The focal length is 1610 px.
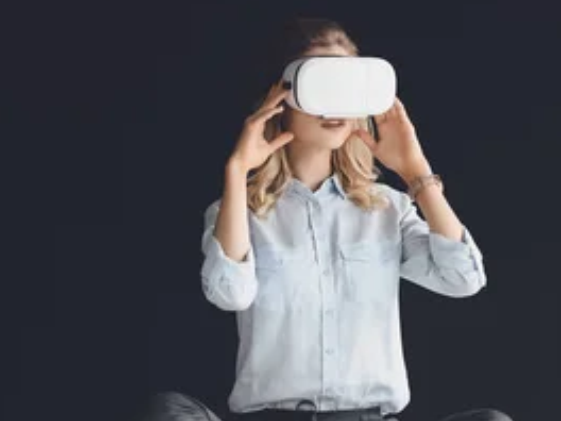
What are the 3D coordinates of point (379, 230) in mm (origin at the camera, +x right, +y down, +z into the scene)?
(221, 45, 3603)

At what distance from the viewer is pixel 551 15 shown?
4.31 meters

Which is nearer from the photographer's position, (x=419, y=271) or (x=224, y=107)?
(x=419, y=271)

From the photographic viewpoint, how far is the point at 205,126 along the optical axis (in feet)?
14.1

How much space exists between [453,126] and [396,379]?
3.30 ft

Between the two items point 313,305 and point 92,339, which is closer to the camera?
point 313,305

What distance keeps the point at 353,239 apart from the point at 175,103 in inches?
35.3

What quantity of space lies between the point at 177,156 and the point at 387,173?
572 millimetres

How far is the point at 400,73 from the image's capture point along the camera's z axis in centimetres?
431

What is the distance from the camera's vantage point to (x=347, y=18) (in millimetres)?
4311

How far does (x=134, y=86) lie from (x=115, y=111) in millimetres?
84

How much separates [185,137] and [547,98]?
0.97 m

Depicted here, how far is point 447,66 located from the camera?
14.1ft

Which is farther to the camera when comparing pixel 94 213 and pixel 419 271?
pixel 94 213

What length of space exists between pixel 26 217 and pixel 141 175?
12.6 inches

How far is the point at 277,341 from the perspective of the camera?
351 cm

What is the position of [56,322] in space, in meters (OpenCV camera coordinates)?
(-0.59, 0.29, 4.31)

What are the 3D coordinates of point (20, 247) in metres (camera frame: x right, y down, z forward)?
(-0.68, 0.10, 4.30)

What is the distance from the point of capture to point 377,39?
4307 millimetres

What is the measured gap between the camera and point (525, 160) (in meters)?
4.32

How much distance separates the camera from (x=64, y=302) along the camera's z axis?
431 centimetres
